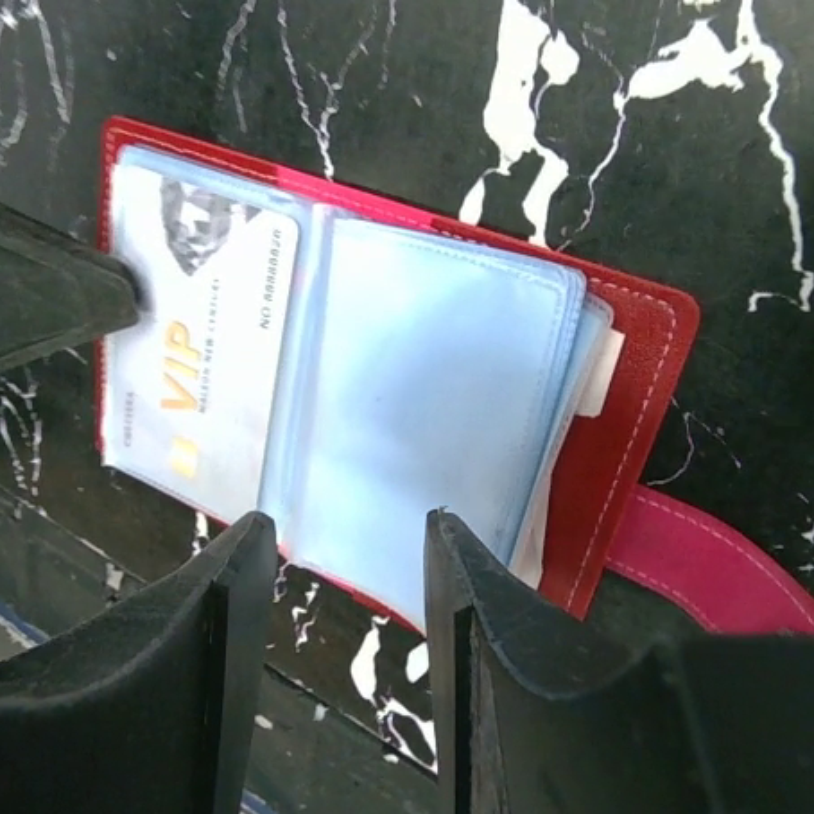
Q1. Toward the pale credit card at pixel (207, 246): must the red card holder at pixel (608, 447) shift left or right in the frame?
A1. left

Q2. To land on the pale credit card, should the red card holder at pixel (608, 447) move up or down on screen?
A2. up

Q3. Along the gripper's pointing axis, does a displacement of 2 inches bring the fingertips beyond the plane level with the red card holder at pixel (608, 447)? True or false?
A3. True.

